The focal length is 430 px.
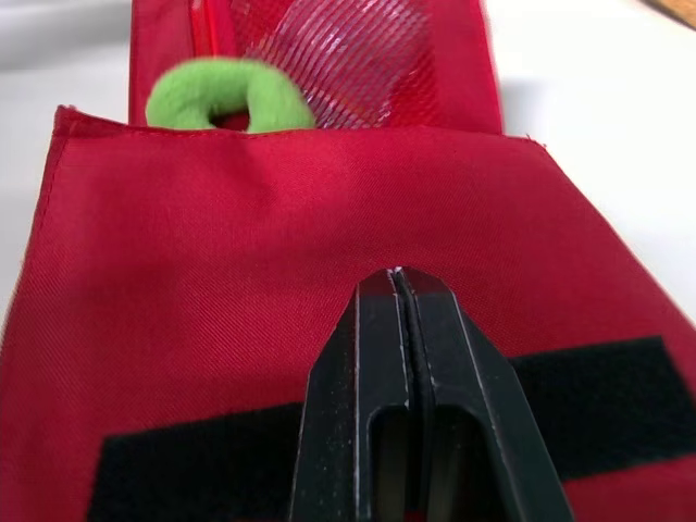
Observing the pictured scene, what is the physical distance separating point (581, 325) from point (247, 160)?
4.04 inches

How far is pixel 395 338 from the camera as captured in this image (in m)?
0.065

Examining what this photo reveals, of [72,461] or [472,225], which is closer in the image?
[72,461]

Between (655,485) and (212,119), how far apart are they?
0.599 ft

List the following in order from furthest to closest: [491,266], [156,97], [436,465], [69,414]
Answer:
[156,97] > [491,266] > [69,414] > [436,465]

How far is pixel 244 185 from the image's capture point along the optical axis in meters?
0.122

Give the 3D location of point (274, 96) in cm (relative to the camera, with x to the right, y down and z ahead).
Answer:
(-2.9, -6.5, 16.6)

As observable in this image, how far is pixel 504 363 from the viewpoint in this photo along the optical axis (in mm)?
64

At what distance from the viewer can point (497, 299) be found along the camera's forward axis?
0.104 metres

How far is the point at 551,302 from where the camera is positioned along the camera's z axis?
0.104m

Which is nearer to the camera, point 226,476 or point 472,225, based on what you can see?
point 226,476

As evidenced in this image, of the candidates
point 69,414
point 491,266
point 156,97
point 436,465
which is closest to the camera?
point 436,465

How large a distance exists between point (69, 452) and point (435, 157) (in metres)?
0.118

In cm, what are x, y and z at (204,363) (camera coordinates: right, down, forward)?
(-3.1, 2.2, 9.1)

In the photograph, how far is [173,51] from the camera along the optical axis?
19.4cm

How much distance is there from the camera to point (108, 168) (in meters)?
0.122

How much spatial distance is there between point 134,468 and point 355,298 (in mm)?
51

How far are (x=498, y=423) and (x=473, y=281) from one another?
0.056 meters

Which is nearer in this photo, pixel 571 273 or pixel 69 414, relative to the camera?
pixel 69 414

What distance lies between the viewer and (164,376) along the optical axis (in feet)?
0.292

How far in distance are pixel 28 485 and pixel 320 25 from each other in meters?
0.192

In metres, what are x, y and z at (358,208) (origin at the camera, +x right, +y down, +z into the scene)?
(0.003, -0.015, 0.119)

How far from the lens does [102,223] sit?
4.34 inches
